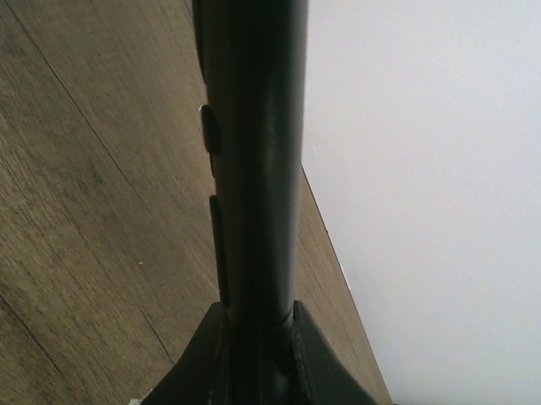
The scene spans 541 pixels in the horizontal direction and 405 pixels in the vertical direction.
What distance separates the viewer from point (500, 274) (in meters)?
0.414

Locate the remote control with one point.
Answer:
(254, 126)

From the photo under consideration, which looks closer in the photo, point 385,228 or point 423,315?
point 385,228

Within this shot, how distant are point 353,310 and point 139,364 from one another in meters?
0.358

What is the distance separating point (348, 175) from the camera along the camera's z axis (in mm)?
422

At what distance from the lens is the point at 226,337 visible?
72mm

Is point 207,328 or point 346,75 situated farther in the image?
point 346,75

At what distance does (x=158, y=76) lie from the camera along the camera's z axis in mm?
214

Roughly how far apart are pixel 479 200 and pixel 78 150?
399 mm

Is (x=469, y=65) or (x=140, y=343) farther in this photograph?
(x=469, y=65)

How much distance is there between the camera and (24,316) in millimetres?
130

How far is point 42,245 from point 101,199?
0.036m

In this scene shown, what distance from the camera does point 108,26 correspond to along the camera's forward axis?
187 millimetres

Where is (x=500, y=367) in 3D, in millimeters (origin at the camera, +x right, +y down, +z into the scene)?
(347, 249, 491)

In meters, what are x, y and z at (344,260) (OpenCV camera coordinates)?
(0.114, 0.088, 0.498)

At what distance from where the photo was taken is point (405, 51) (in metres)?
0.327

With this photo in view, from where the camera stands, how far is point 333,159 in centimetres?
41.8

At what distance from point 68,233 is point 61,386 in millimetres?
65
